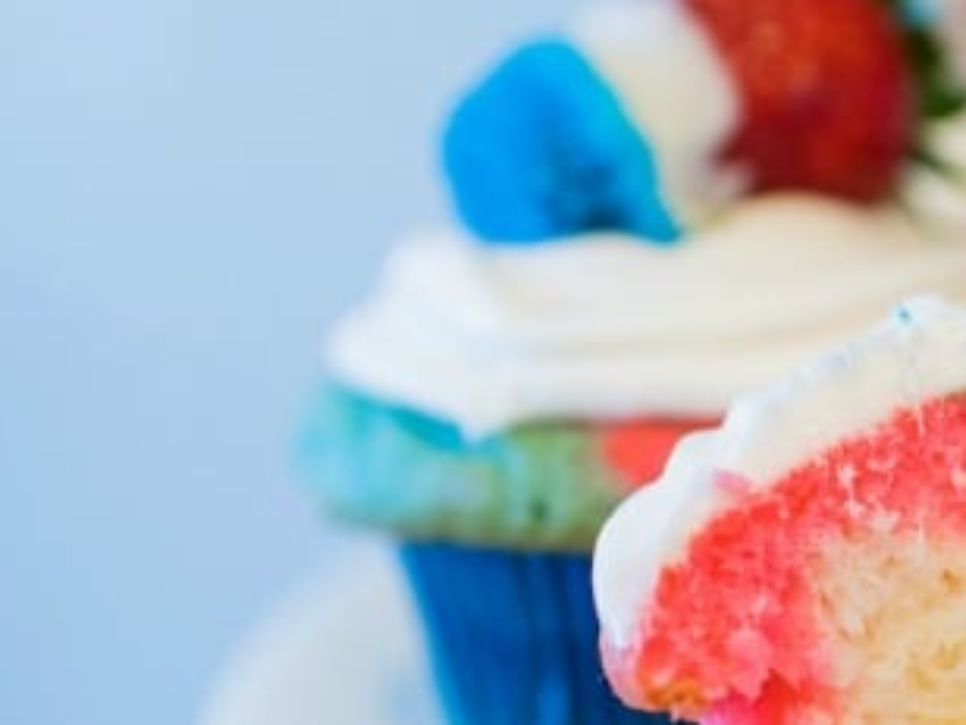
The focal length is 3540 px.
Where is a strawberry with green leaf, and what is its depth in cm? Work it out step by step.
Pixel: (707, 95)
Endpoints: (450, 177), (926, 32)
Size in pixels = √((926 − 450)² + (177 − 32)²) = 498 px
Real size ≈ 4.6 cm
Distance from the camera = focal length × real size / size in pixels = 3540 × 4.6 / 498 = 32.7 cm
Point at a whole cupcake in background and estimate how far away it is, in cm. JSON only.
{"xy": [622, 315], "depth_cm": 31.4}
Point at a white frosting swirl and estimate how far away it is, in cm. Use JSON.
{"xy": [641, 312], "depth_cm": 31.5}
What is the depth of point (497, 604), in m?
0.32
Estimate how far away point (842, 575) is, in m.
0.27
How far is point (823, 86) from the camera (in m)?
0.33
